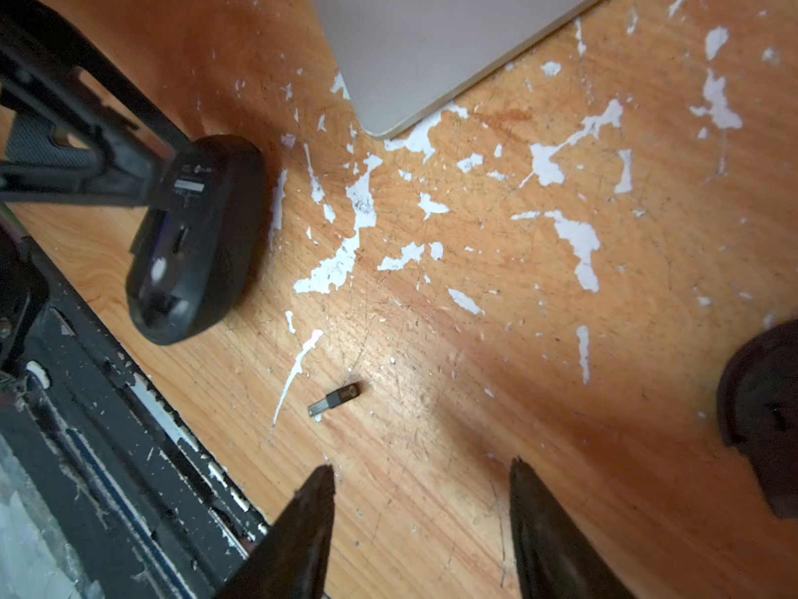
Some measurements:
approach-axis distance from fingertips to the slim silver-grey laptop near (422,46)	10 centimetres.
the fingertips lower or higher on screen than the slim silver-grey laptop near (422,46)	Lower.
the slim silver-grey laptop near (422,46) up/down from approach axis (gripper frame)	Up 11 centimetres.
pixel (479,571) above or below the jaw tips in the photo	Below.
